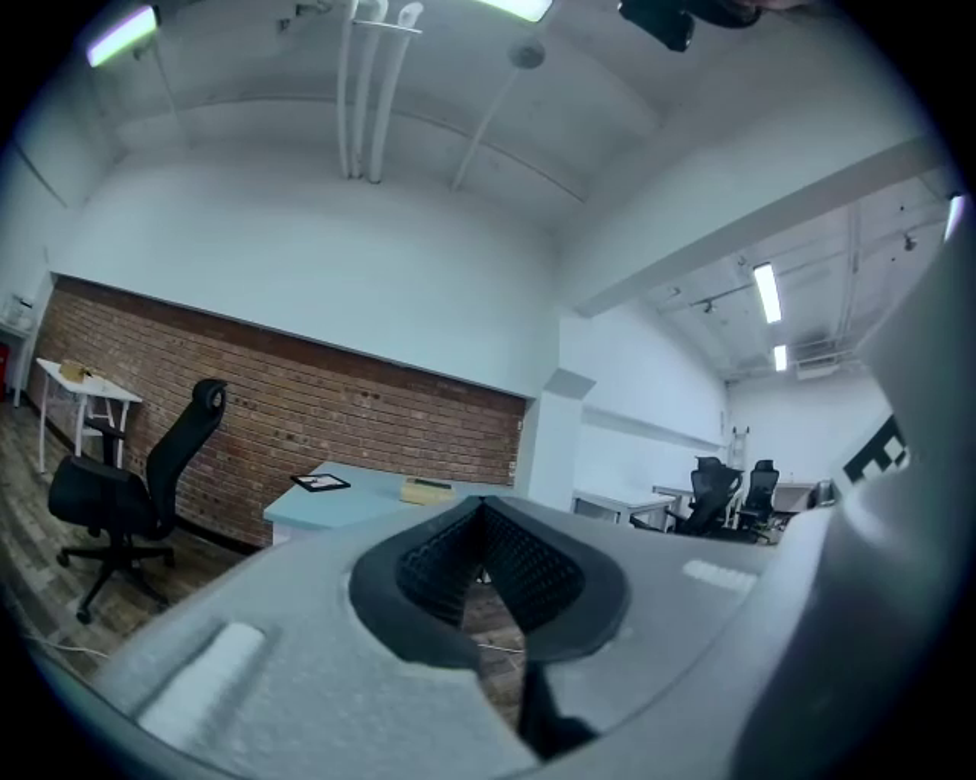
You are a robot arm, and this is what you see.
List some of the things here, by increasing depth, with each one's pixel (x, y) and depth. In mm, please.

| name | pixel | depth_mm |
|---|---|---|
| black tablet | [313, 482] | 742 |
| white desk | [371, 494] | 838 |
| yellow box | [414, 491] | 870 |
| white desk | [624, 508] | 1350 |
| white desk | [682, 497] | 2596 |

